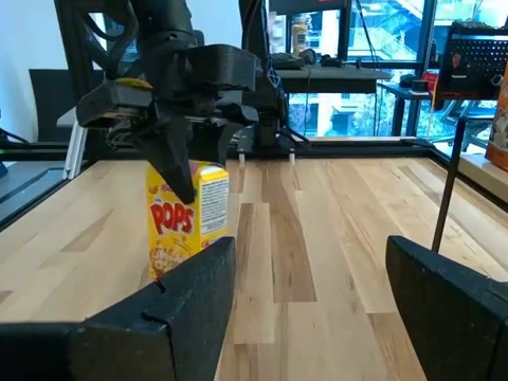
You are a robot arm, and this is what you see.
For the fingertips to be even with the box located at <187, 227>, the arm must advance 18.6 centimetres.
The lateral shift required before the jaws line up with the box located at <187, 227> is 9.8 centimetres left.
